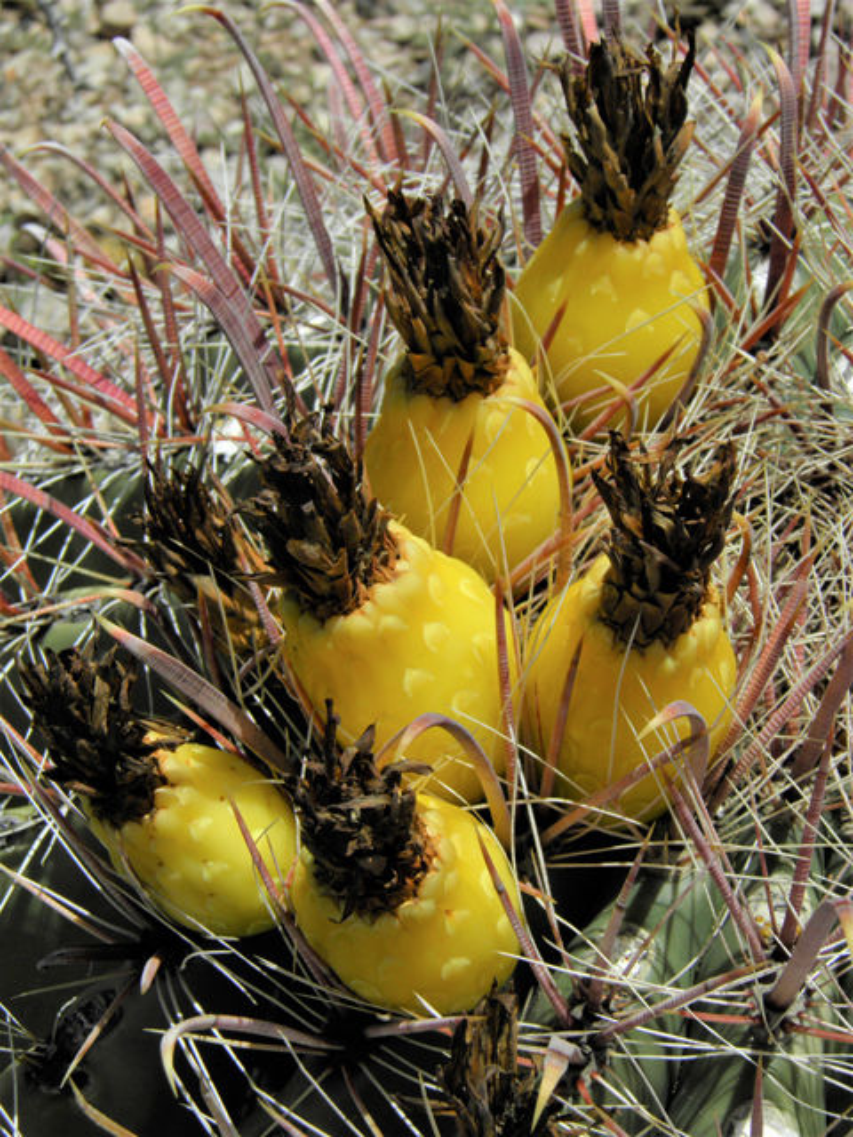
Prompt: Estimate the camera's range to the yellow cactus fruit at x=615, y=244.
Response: Approx. 27.9 cm

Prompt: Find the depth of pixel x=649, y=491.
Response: Approx. 22.8 cm

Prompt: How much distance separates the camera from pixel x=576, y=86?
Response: Approx. 27.0 cm

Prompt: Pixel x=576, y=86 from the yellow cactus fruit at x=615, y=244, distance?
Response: Approx. 2.9 cm

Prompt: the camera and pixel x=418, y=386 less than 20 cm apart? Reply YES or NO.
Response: NO

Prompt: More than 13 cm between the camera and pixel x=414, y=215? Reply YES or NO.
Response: YES

